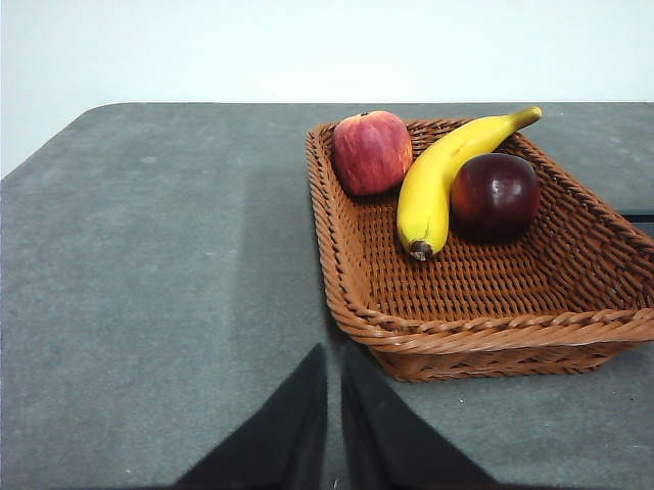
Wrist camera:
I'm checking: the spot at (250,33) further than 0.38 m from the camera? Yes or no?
yes
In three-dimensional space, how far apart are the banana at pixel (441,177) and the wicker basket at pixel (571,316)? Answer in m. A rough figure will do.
around 0.18 m
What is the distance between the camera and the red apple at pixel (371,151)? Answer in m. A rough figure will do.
around 0.38 m
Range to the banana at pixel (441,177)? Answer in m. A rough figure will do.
around 0.37 m
